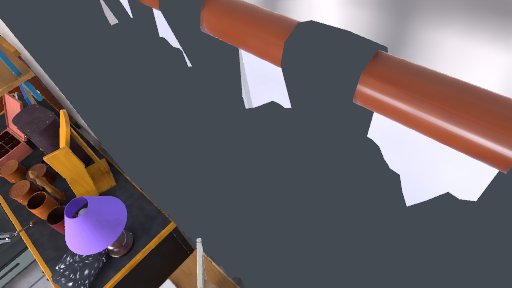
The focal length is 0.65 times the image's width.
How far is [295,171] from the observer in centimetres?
33.2

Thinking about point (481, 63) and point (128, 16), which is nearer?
point (481, 63)

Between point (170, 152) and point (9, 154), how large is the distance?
1.645 meters

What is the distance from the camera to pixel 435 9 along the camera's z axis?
0.653ft

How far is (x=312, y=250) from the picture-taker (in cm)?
40.7

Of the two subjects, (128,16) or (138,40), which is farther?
(138,40)

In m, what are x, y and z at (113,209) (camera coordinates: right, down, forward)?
(-0.551, 0.253, 1.296)

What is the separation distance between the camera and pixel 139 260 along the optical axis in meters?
1.471

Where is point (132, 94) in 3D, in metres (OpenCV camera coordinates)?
(-0.209, -0.084, 0.569)

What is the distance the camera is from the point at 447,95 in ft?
0.451

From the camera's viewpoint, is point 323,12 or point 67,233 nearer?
point 323,12

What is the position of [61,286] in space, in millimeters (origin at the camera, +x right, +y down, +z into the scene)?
(-806, 590, 1389)

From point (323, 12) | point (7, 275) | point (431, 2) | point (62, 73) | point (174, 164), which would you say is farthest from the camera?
point (7, 275)

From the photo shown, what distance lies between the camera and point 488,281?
0.201m

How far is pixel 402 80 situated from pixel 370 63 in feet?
0.055

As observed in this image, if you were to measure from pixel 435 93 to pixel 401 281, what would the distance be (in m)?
0.260

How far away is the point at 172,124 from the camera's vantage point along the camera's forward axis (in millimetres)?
517

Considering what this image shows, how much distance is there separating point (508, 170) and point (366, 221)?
0.179 m

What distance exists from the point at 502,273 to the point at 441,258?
7.6 cm

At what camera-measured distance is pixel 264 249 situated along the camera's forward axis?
0.614m

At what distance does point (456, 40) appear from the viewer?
0.665 ft

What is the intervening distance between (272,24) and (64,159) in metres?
1.509

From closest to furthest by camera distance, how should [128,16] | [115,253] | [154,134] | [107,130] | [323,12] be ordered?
[323,12] → [128,16] → [154,134] → [107,130] → [115,253]
